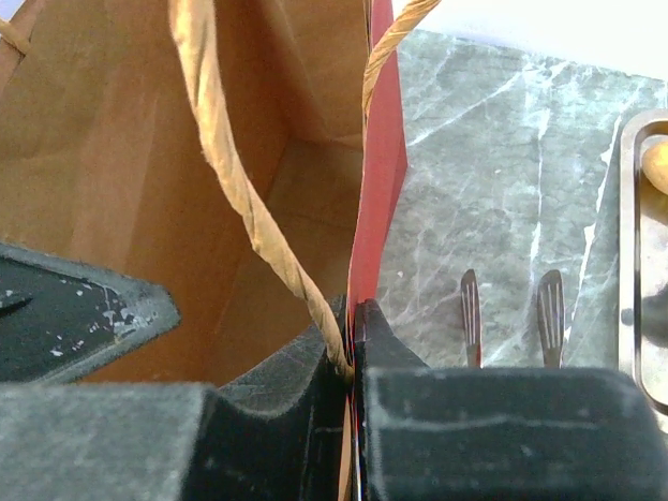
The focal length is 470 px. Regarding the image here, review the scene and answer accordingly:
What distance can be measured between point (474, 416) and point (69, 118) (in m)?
0.200

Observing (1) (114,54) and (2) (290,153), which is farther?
(2) (290,153)

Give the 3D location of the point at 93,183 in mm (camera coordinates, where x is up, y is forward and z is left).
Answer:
(27, 198, 98)

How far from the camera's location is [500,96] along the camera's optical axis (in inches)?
16.08

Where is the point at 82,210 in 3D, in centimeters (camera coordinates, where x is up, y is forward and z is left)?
(1.6, 19.3, 10.0)

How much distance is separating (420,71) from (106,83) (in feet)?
1.015

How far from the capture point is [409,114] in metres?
0.415

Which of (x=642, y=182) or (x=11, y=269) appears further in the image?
(x=642, y=182)

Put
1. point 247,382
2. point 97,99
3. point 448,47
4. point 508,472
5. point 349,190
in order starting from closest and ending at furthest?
point 508,472
point 247,382
point 97,99
point 349,190
point 448,47

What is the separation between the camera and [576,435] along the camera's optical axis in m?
0.030

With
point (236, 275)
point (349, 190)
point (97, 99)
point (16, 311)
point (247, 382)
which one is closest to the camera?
point (247, 382)

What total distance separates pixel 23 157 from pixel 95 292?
84mm

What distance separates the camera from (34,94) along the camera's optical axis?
17.3 centimetres

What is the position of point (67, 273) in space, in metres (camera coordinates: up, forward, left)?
(-0.006, 0.123, 0.067)

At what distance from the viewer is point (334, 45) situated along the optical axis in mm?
271

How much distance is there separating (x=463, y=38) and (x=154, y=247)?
35.4 centimetres

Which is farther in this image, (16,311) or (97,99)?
(97,99)

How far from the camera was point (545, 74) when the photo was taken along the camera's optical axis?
1.338 ft

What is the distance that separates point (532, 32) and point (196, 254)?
35.1 cm

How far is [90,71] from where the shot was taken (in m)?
0.188

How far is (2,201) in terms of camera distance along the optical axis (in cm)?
17.2

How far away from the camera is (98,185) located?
0.652 ft
